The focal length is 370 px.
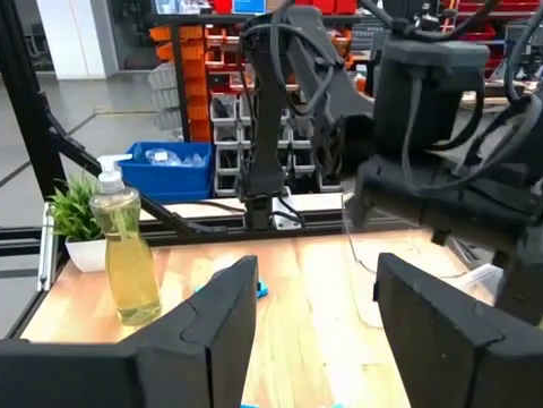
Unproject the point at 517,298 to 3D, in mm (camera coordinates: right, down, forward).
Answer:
(125, 48, 181)

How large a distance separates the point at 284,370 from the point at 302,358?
0.030 meters

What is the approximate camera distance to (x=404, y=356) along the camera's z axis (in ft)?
0.278

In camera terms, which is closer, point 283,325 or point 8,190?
point 283,325

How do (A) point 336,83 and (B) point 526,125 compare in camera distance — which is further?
(A) point 336,83

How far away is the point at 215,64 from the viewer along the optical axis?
2.286 metres

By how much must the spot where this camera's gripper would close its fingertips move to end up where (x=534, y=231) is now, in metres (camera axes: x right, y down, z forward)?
(0.136, -0.003, 0.092)

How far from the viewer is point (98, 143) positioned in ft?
11.569

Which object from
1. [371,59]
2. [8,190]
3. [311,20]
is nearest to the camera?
[311,20]

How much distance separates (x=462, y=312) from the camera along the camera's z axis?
67 millimetres

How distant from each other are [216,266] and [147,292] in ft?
0.497

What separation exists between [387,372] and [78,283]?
20.00 inches

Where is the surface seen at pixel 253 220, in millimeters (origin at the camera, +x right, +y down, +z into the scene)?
(-34, 33, 722)

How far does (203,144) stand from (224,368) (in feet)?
8.081

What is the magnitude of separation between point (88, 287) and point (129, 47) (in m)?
6.004

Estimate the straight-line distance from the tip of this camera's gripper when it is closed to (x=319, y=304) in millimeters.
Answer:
485

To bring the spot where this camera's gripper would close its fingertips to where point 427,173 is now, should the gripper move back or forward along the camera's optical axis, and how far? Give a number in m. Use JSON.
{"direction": "forward", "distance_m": 0.145}

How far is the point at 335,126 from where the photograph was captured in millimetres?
304

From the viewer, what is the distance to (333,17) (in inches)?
80.46

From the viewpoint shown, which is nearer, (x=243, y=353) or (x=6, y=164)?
(x=243, y=353)

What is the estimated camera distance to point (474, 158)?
0.247 meters

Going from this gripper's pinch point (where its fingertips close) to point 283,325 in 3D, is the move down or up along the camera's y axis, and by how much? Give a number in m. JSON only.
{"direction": "down", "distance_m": 0.159}

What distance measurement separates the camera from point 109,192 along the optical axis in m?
0.463

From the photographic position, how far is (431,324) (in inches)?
2.83

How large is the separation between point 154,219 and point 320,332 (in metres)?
0.423

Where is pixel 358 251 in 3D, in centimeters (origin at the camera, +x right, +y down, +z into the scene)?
(16.7, 9.0, 69.7)

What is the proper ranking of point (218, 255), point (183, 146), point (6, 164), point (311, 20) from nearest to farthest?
point (311, 20) → point (218, 255) → point (183, 146) → point (6, 164)
